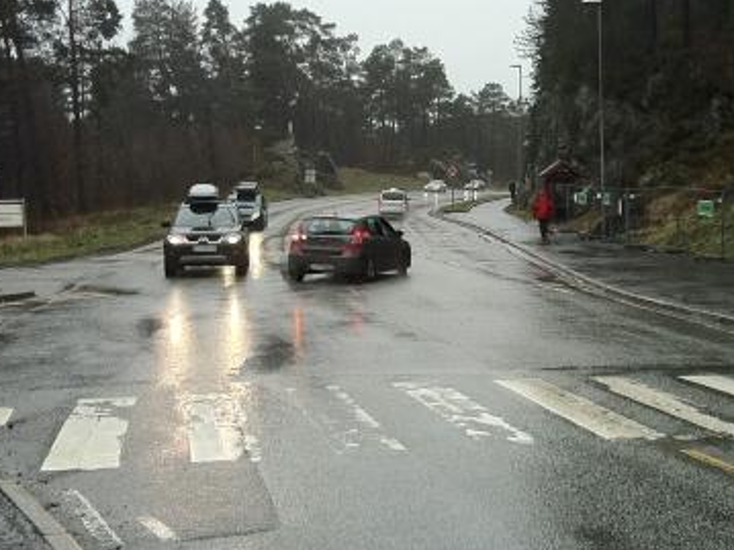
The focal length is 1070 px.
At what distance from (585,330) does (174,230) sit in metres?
13.9

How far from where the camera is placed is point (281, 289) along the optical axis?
75.2 feet

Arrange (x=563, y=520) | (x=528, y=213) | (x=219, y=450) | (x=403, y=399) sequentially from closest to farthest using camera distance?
1. (x=563, y=520)
2. (x=219, y=450)
3. (x=403, y=399)
4. (x=528, y=213)

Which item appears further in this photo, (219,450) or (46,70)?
(46,70)

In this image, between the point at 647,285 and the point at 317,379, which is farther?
the point at 647,285

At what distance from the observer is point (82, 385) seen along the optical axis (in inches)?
462

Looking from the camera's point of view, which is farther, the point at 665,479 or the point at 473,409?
the point at 473,409

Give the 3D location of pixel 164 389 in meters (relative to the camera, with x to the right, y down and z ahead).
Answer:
(-2.06, 1.17, 11.27)

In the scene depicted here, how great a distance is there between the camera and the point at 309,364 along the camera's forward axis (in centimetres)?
1271

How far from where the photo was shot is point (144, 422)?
31.7 feet

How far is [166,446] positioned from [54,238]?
36.6 m

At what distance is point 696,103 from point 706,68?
70.7 inches

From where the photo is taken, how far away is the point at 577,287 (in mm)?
23213

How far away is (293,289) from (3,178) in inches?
2008

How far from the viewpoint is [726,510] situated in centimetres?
652

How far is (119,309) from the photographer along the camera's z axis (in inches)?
761

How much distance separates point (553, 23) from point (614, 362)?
5144 centimetres

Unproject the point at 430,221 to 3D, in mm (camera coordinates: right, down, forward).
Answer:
(3615, -3016, 60670)

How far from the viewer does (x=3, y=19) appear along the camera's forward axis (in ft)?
197

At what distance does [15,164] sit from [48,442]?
213 ft

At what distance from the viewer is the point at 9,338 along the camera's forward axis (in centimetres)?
1580

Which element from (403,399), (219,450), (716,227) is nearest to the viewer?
(219,450)

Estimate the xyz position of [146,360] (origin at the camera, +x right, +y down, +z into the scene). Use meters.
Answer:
(-2.64, 1.03, 13.28)
